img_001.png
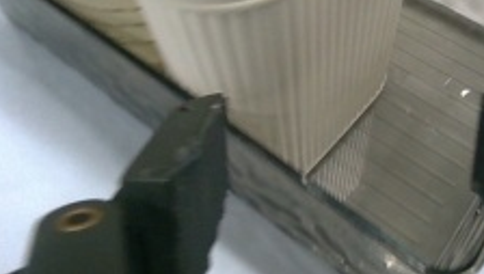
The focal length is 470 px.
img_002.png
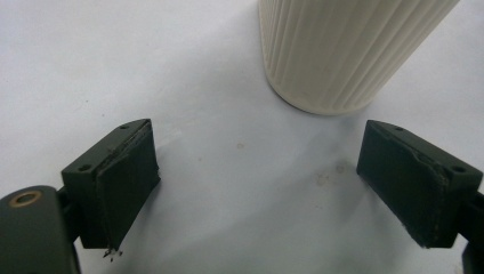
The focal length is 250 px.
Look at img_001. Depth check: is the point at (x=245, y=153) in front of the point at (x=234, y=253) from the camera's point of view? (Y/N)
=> Y.
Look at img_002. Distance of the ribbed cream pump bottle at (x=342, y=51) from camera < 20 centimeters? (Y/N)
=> Y.
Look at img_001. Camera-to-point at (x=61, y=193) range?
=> 22.2 centimeters.
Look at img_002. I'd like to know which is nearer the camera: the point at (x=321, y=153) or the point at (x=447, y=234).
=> The point at (x=447, y=234).
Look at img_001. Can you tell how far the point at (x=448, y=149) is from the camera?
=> 20.2 centimeters.
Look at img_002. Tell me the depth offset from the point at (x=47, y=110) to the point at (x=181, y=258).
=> -2.3 centimeters.
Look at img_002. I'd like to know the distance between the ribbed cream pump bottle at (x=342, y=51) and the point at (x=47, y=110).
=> 13.0 centimeters.
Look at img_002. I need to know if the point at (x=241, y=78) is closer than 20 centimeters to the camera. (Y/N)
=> Y.
